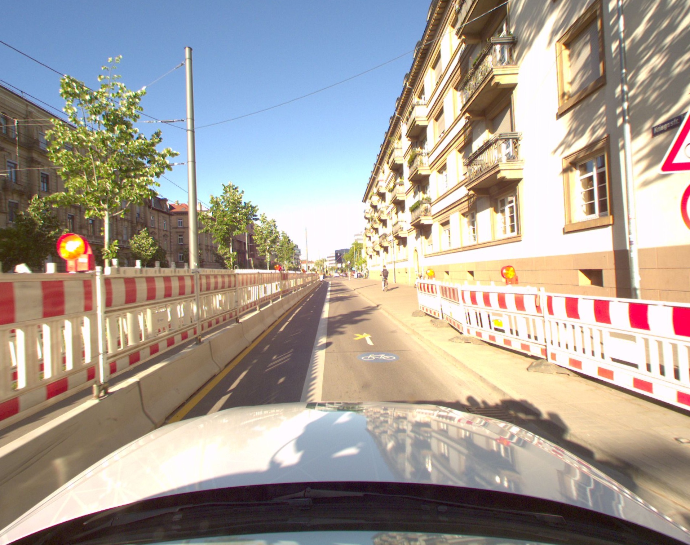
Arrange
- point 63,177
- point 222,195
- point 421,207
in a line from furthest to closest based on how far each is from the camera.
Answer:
point 421,207
point 222,195
point 63,177

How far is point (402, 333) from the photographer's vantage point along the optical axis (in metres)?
8.27

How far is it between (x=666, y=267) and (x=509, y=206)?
22.5 ft

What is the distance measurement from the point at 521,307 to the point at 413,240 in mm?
23316

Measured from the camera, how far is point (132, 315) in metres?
3.42

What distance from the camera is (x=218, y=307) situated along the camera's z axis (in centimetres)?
612

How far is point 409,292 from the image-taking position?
2029 centimetres

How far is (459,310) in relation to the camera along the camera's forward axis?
7.10 m

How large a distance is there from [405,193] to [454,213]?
40.1 feet

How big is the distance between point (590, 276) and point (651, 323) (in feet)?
22.7

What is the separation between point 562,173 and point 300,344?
8516 mm

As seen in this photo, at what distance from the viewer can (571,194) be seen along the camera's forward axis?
31.6 ft

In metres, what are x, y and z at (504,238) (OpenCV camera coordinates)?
(5.91, -1.26, 13.28)

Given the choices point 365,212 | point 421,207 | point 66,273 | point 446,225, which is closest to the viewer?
point 446,225

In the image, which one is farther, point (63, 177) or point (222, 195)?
point (222, 195)

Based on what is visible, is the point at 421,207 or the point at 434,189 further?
the point at 421,207

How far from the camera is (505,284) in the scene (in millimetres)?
13531

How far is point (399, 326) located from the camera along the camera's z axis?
9.23 metres

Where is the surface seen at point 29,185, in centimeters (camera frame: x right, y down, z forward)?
(-3042, -823, 3225)

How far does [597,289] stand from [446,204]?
464 inches

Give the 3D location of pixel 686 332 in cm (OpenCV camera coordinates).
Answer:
(299, 52, 321)

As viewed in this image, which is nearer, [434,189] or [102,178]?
[102,178]

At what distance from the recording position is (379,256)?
2030 inches
